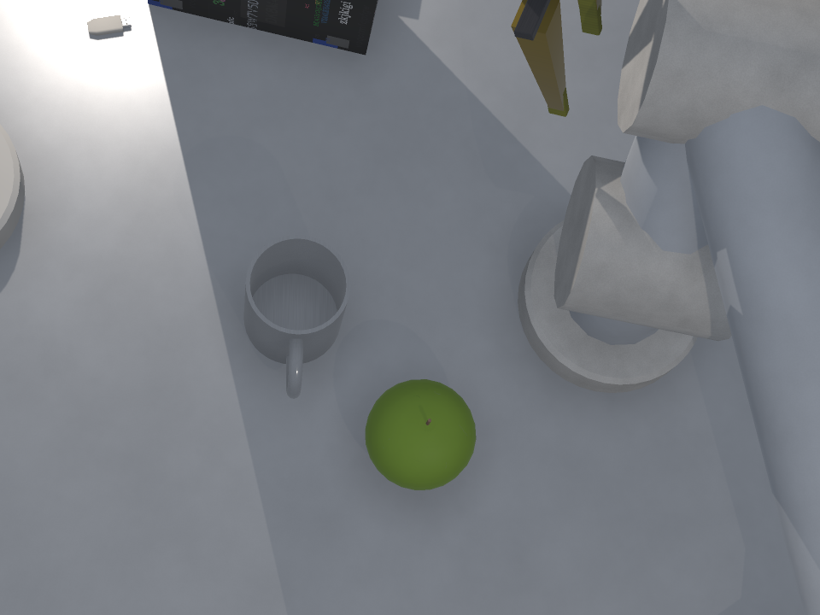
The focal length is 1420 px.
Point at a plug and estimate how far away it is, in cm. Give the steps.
Position in the image: (108, 25)
Edge pixels: (88, 28), (130, 21)
Size in pixels = √((130 − 88)² + (28 − 21)²) = 43 px
True size ≈ 3.4 cm
Depth = focal length × true size / size in pixels = 1420 × 3.4 / 43 = 112.3 cm
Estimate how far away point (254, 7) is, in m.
1.122
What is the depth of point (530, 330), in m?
1.088
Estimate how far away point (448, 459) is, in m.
1.006
